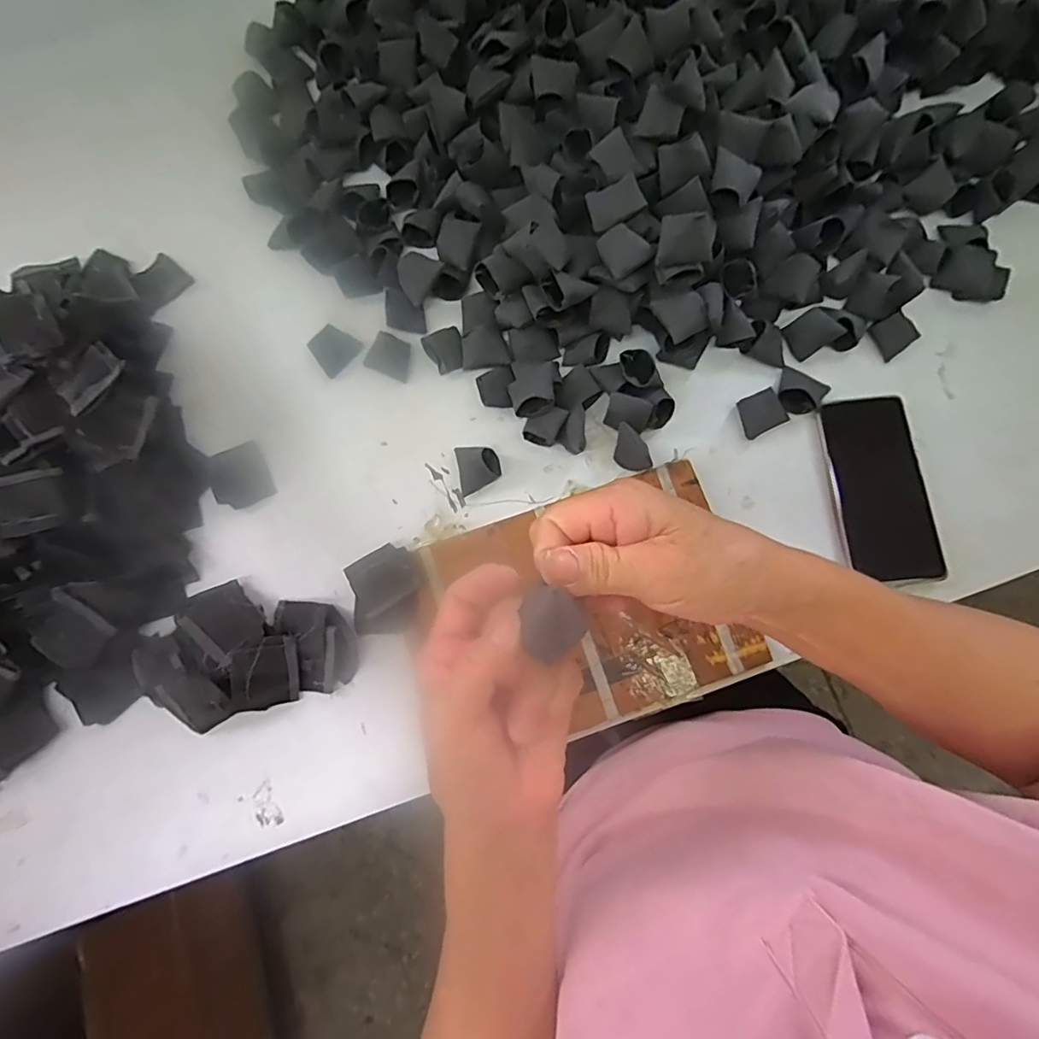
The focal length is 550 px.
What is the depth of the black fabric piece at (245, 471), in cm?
48.4
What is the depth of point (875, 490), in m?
0.454
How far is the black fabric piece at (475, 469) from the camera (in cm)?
46.8
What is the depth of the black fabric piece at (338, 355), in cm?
49.8
